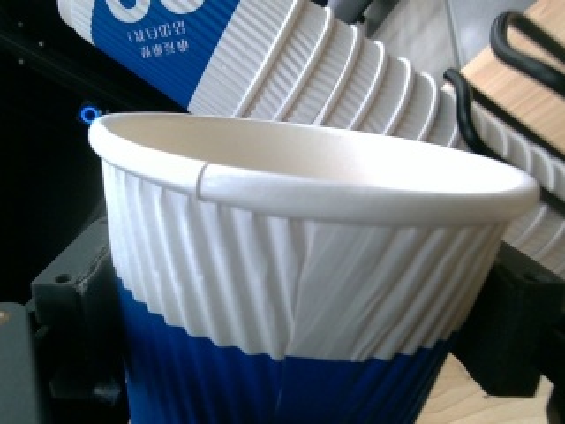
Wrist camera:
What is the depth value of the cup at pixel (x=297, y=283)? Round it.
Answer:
5 cm.
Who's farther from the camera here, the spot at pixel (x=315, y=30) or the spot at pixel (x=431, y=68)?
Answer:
The spot at pixel (x=431, y=68).
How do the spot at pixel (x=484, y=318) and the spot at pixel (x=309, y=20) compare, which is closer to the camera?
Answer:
The spot at pixel (x=484, y=318).
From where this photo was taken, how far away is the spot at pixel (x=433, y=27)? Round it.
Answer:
223 cm.
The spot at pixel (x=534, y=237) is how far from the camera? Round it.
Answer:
20 cm.
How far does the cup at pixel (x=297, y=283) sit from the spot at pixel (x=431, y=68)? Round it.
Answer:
224 cm.
